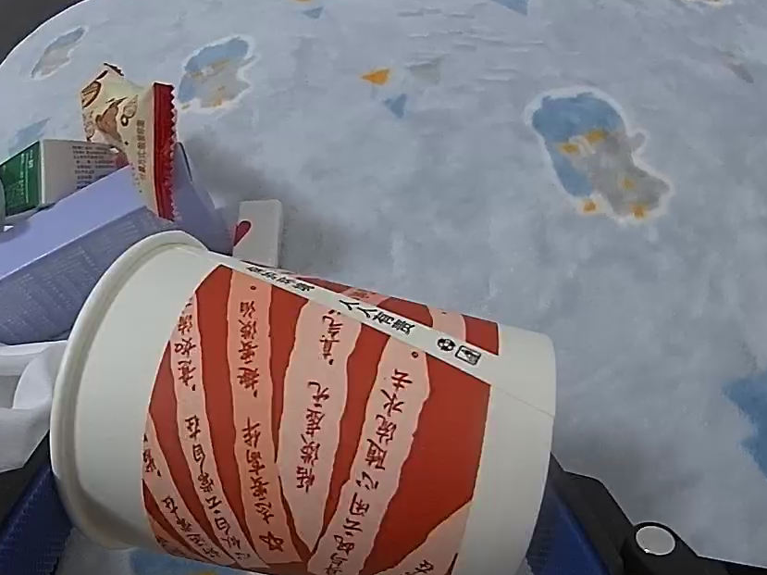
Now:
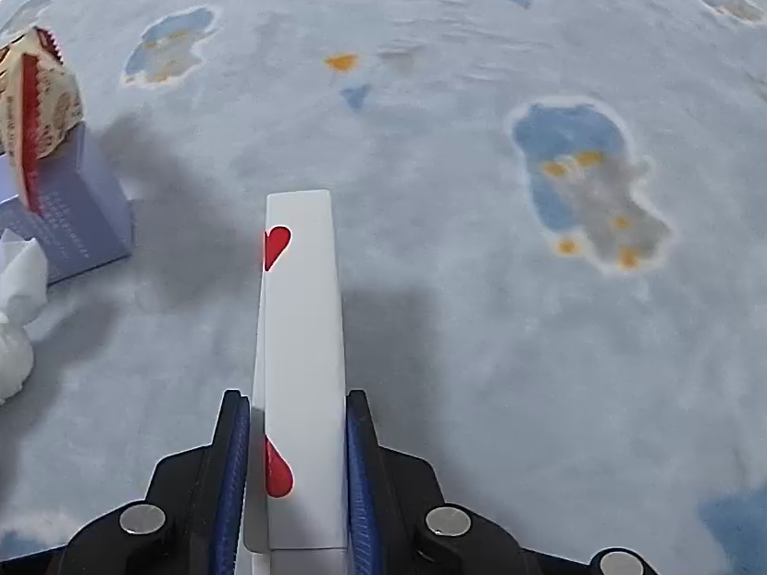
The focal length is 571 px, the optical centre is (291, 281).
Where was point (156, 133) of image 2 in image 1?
[224, 151]
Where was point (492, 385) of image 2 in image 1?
[549, 315]
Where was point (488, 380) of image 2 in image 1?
[545, 312]
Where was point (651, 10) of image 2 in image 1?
[629, 3]
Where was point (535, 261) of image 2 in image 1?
[564, 220]
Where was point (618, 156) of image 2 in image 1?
[618, 131]
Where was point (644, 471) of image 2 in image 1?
[674, 365]
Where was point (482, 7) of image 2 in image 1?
[485, 17]
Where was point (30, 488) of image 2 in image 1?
hidden
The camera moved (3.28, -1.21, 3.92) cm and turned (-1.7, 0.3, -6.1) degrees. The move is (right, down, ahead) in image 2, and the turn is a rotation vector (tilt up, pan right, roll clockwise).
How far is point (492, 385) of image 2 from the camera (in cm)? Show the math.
In image 1: (549, 315)
Lens distortion: too large to triangulate
Estimated depth: about 14.6 cm
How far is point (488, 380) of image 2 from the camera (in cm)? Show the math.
In image 1: (545, 312)
Lens distortion: too large to triangulate
Estimated depth: about 14.7 cm
